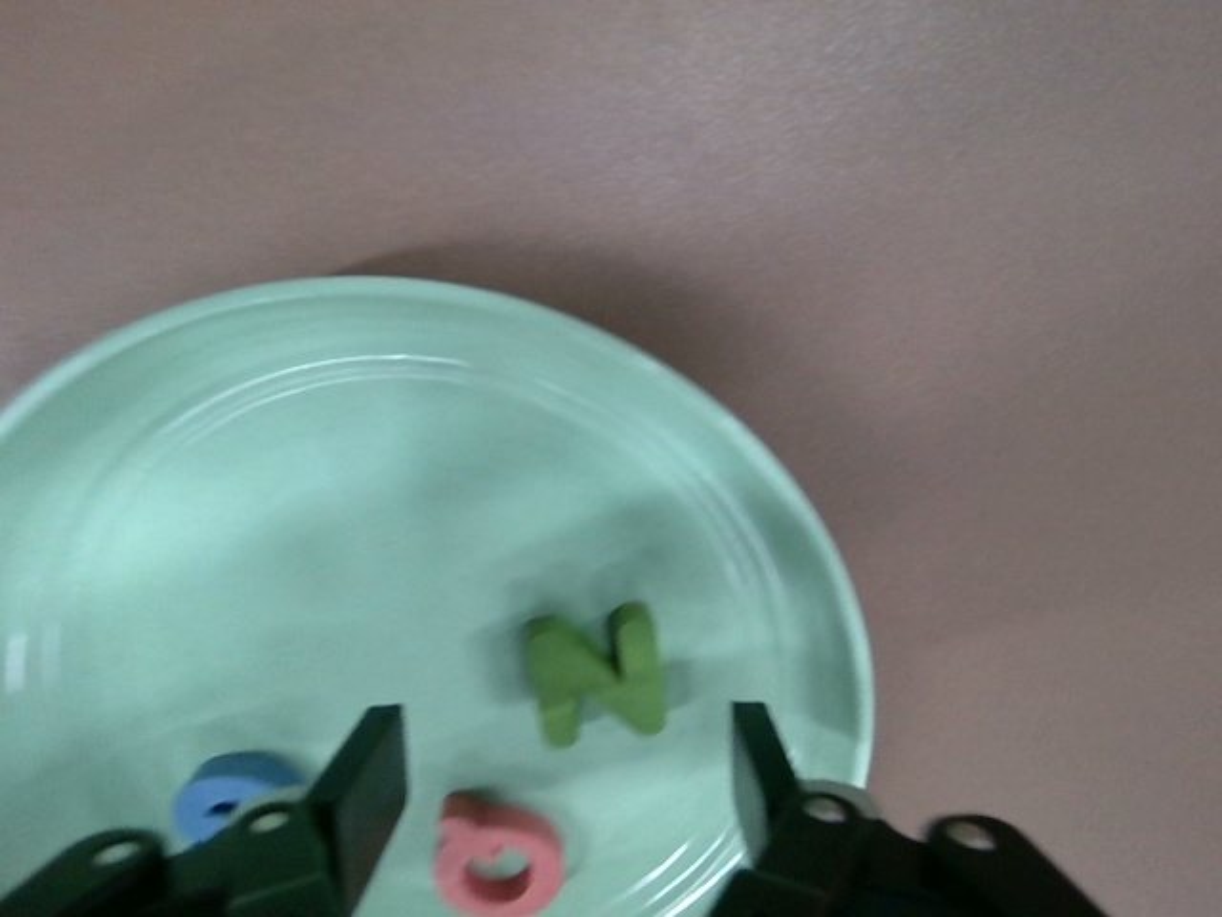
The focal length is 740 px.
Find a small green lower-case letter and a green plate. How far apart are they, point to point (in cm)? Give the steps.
Small green lower-case letter: pixel (566, 663), depth ~ 16.8 cm
Green plate: pixel (294, 505), depth ~ 16.0 cm
Difference in the image plane ~ 6.9 cm
Depth difference = 16.8 - 16.0 = 0.8 cm
Straight-line distance = sqrt(difference in the image plane**2 + depth difference**2) = sqrt(6.9**2 + 0.8**2) = 6.9 cm
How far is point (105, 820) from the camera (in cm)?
17.3
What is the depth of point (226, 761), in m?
0.176
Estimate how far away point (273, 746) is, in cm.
17.7
